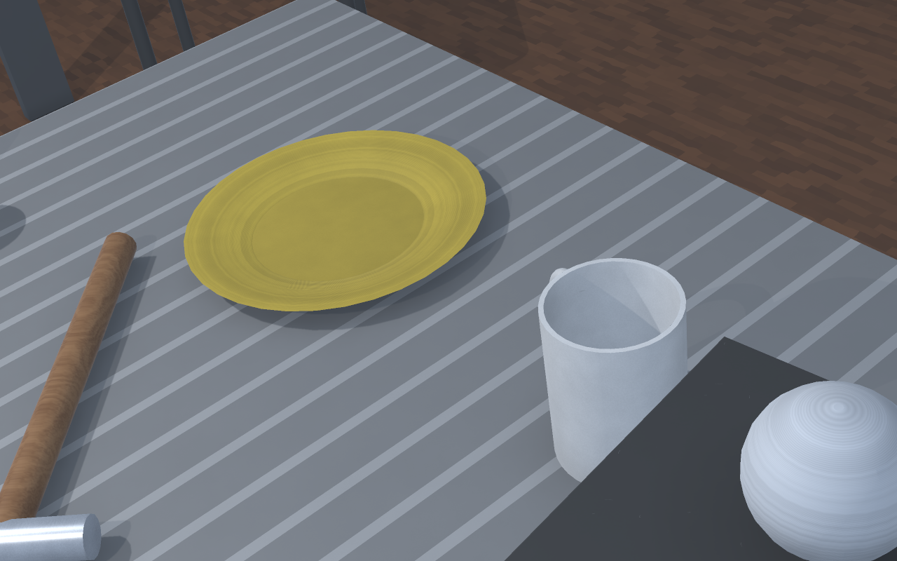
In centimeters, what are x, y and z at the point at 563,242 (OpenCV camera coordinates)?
(8.4, -2.7, 89.8)

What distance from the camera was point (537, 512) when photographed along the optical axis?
702mm

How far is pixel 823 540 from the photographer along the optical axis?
363mm

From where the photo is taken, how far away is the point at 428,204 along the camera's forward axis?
950 millimetres

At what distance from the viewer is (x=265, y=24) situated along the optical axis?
1.25 meters

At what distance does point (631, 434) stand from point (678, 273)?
421mm

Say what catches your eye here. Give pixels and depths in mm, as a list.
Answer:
- mug [603,378]: 652 mm

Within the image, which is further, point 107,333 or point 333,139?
point 333,139

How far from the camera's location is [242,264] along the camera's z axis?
916 millimetres

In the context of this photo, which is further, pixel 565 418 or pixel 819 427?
pixel 565 418

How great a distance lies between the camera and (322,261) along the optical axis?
913mm

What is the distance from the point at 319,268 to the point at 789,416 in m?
0.57

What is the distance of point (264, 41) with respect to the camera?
4.008 ft

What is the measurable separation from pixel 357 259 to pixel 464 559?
294 mm

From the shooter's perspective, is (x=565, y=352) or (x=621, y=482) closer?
(x=621, y=482)

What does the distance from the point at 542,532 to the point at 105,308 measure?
1.786 ft

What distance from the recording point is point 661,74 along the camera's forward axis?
98.15 inches

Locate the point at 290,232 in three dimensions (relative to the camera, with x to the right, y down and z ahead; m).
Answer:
(-0.122, -0.037, 0.949)
